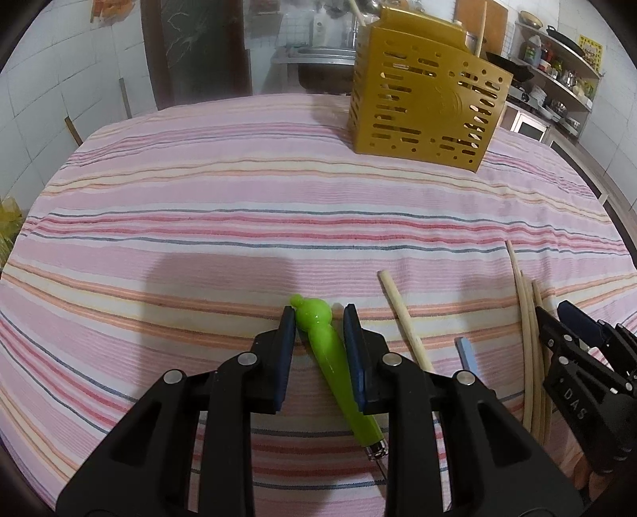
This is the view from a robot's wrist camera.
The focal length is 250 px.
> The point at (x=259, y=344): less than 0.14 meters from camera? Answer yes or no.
yes
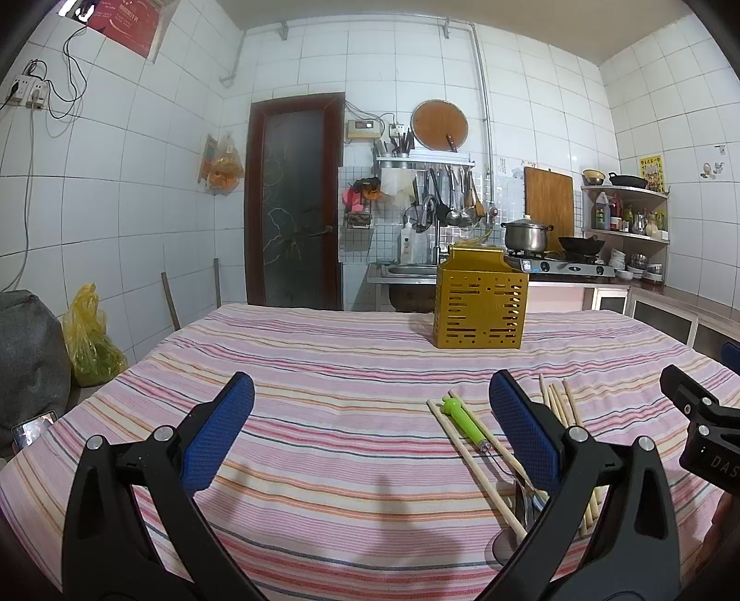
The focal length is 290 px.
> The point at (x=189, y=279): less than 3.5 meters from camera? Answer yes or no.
yes
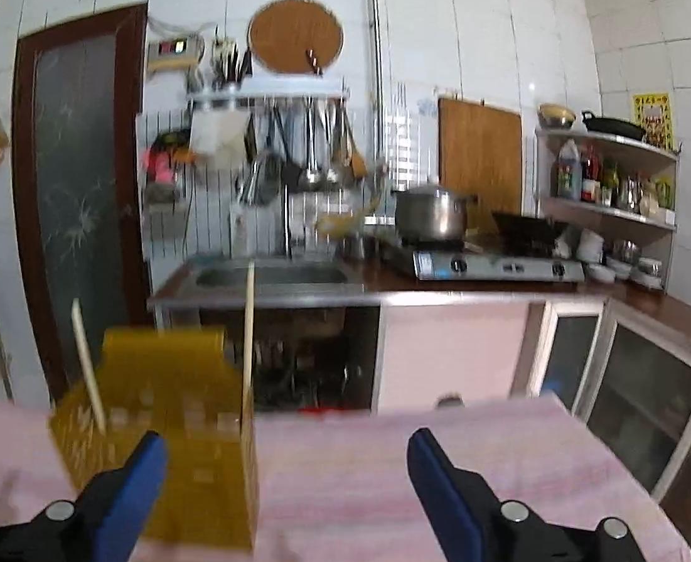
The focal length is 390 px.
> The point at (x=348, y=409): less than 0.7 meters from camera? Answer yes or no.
no
